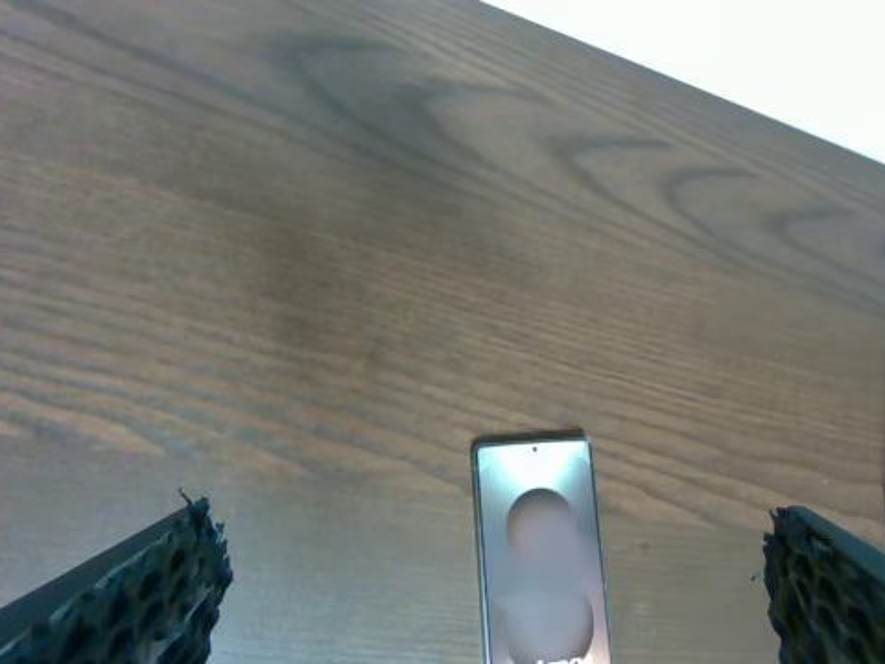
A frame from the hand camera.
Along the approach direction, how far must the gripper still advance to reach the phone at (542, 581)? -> It's 178 millimetres.
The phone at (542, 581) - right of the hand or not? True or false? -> True.
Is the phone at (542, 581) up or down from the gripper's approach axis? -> Move the gripper down.
